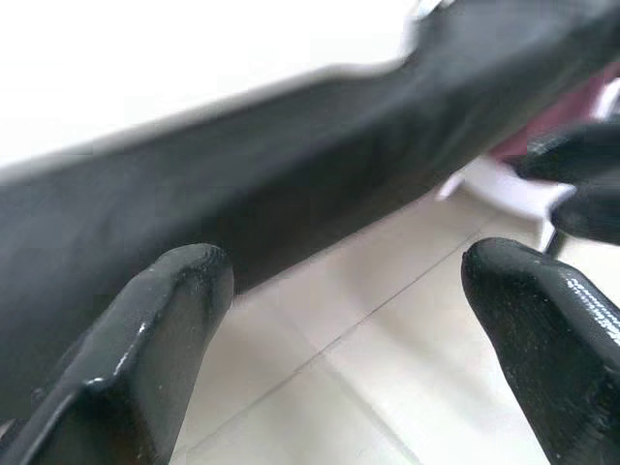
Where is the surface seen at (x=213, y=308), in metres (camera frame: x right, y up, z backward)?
(-0.023, -0.018, -0.091)

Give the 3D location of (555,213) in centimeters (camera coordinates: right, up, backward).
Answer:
(10.0, 0.7, -16.1)

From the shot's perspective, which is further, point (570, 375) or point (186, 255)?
point (186, 255)

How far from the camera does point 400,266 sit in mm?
860

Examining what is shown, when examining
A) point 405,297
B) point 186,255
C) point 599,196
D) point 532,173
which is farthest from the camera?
point 405,297

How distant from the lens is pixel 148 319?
0.209ft

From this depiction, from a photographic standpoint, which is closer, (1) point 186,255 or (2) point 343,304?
(1) point 186,255

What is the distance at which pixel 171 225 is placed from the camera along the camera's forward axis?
0.161 metres

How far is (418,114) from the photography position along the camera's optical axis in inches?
9.35

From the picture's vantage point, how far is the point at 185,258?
8.5 centimetres

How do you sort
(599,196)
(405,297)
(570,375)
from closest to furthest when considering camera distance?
(570,375) → (599,196) → (405,297)

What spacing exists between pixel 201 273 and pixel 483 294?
0.064 m

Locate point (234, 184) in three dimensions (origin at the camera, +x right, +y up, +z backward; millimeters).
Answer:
(-35, 21, -175)

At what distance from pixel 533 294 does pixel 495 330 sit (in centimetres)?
1.8

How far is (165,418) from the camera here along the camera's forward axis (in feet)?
0.223

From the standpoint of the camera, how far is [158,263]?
0.269 feet

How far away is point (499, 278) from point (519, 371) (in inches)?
0.74

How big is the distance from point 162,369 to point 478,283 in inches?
2.77

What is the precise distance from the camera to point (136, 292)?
7.0 centimetres

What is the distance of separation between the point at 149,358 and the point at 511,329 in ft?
0.224

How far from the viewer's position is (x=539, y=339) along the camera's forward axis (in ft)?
0.230

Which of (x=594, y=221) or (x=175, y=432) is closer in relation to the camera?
(x=175, y=432)
